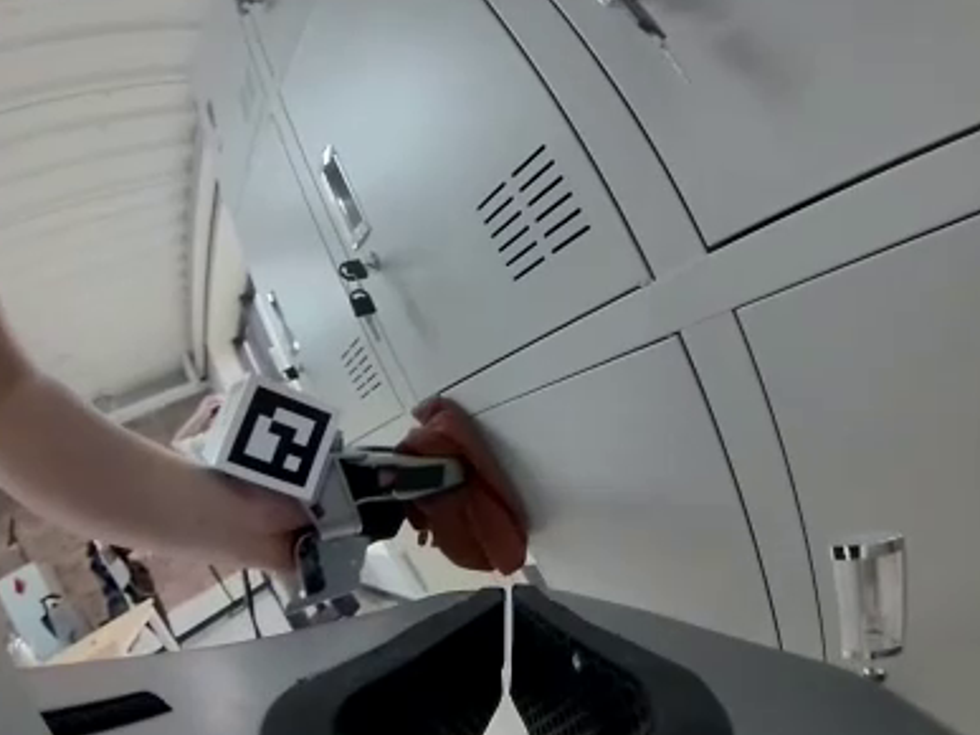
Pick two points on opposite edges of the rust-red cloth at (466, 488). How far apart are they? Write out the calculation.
Real span: about 8.9 cm
Opposite edges: (410, 522), (500, 469)
Apparent span = sqrt((500 - 410)^2 + (522 - 469)^2) = 104 px
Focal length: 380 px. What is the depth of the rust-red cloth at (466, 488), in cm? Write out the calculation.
Distance from the camera = focal length * real span / apparent span = 380 * 8.9 / 104 = 32.5 cm
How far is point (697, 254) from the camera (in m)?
0.166
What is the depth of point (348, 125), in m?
0.293
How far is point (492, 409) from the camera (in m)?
0.305
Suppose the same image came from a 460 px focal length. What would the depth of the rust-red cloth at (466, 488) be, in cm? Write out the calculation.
Distance from the camera = focal length * real span / apparent span = 460 * 8.9 / 104 = 39.4 cm
